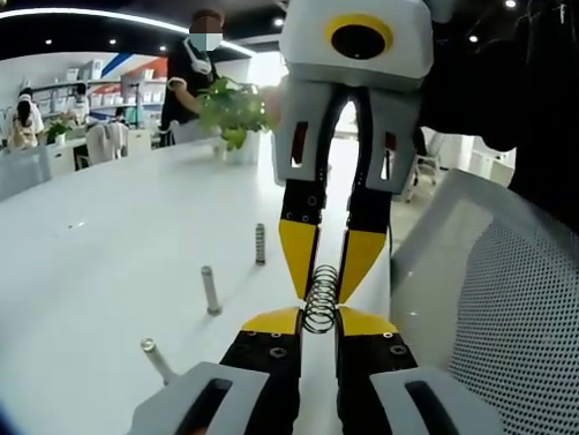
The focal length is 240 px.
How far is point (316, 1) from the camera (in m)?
0.073
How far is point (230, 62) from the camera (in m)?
4.812
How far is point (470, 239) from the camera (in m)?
0.238
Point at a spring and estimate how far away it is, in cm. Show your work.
Location: (322, 300)
Opposite edges: (307, 296), (336, 301)
Apparent size = √((336 − 307)² + (301 − 296)²) = 29 px
Actual size ≈ 1.6 cm
Distance = focal length × actual size / apparent size = 240 × 1.6 / 29 = 13.2 cm
